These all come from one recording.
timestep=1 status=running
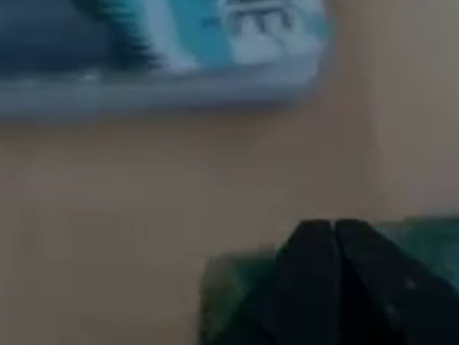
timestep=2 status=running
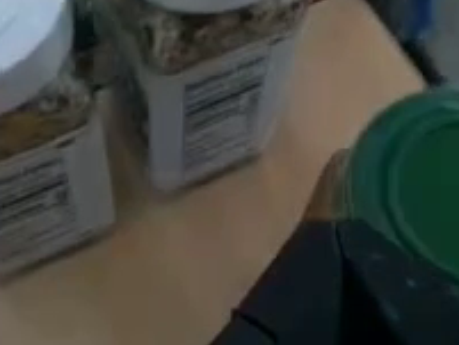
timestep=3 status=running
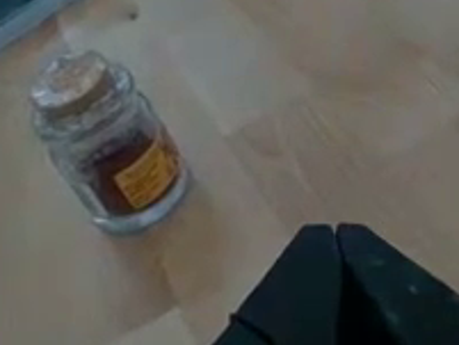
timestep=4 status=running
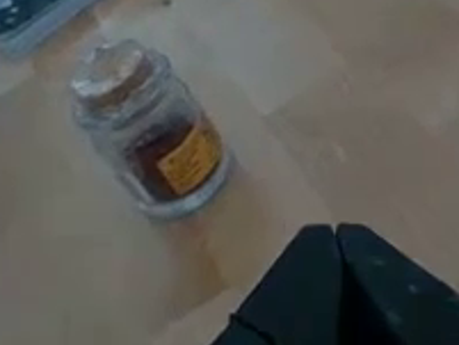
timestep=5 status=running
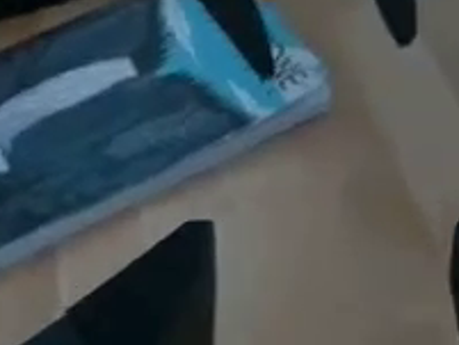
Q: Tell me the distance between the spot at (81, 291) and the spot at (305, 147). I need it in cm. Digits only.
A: 13.0
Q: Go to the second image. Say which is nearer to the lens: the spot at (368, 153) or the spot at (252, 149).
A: spot at (368, 153)
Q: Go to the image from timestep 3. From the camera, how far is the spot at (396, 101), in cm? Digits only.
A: 27.8
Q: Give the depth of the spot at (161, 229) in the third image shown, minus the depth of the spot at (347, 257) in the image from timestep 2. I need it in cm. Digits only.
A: 18.7
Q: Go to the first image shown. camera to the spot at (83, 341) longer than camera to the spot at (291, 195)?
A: No.
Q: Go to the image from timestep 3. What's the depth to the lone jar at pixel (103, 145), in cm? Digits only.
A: 25.7
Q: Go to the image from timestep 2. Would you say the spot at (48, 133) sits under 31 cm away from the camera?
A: Yes.
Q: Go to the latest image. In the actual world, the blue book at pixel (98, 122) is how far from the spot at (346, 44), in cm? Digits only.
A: 14.5
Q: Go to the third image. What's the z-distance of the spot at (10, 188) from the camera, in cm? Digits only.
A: 33.0
